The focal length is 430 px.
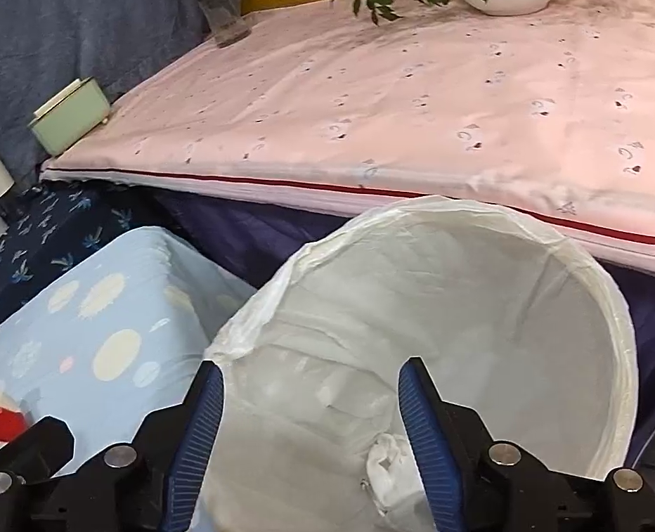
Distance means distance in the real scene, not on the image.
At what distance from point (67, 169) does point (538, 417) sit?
899mm

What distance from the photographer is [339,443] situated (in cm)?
36.8

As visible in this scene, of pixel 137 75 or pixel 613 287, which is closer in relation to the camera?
pixel 613 287

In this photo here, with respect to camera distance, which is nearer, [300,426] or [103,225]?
[300,426]

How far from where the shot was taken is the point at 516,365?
1.056 feet

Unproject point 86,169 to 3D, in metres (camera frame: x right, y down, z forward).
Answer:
(-0.436, -0.176, 0.693)

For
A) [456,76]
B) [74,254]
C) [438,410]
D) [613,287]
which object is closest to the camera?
[438,410]

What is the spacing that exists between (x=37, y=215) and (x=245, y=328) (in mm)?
854

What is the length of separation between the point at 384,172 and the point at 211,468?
22.8cm

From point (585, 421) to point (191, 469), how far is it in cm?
23.9

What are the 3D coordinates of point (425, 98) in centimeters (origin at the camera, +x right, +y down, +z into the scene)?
(9.6, -16.2, 39.2)

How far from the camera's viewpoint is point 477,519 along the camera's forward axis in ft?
0.217

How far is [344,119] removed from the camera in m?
0.398

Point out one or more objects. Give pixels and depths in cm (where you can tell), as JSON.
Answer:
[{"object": "white trash bin", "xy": [449, 327], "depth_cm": 35.4}, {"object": "crumpled white tissue", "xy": [396, 478]}]

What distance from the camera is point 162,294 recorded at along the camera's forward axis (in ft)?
1.248

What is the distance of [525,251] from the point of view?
251 millimetres

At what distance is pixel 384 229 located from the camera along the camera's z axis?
305mm

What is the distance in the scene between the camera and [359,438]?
39.1cm
